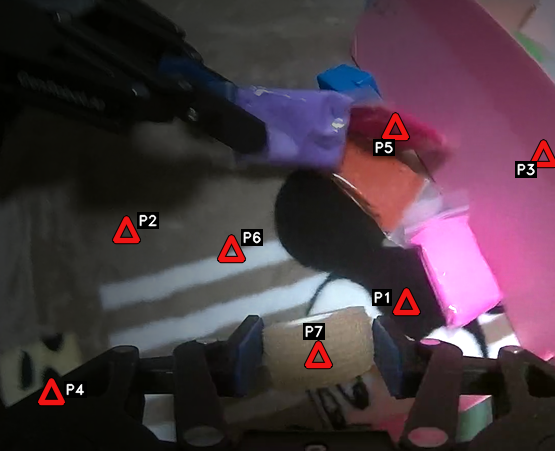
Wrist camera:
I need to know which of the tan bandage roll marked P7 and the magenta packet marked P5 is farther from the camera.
The magenta packet.
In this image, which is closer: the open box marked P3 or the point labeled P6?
The open box marked P3.
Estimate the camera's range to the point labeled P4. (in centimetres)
6.3cm.
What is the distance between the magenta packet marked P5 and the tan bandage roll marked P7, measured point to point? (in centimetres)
13.3cm.
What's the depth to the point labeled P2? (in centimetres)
18.6cm.
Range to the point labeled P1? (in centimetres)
18.3cm.
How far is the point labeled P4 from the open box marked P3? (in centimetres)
19.5cm.
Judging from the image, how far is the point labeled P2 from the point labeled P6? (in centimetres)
5.7cm.
